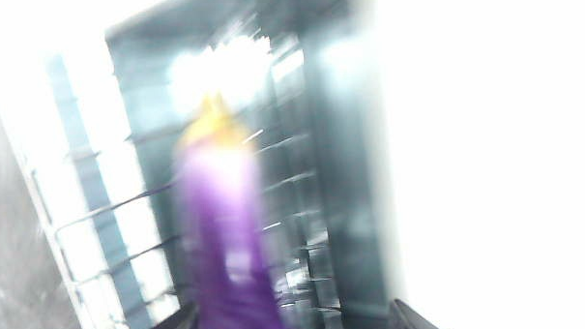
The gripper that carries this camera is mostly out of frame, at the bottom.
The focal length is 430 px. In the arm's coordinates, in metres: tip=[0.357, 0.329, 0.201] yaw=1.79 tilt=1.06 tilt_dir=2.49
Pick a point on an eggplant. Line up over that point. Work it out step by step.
Eggplant: at (232, 271)
Going straight down, the gripper lands at: (24, 310)
Offset right in the image ~ 0.027 m
Offset up in the image ~ 0.016 m
Image right, in the arm's axes = (cos(yaw), sin(yaw)) = (cos(1.79), sin(1.79)) = (-0.217, 0.976)
Image up, in the arm's axes = (-sin(yaw), cos(yaw)) = (-0.976, -0.217)
Move = offset right * image right + offset up * image up = 0.027 * (-0.217, 0.976) + 0.016 * (-0.976, -0.217) = (-0.021, 0.023) m
Target = tip + move = (0.357, 0.329) + (-0.021, 0.023) = (0.336, 0.352) m
Length of the move = sqrt((-0.021)**2 + 0.023**2) = 0.031 m
Lined up before the move (within 0.02 m)? 0.031 >= 0.02, so no
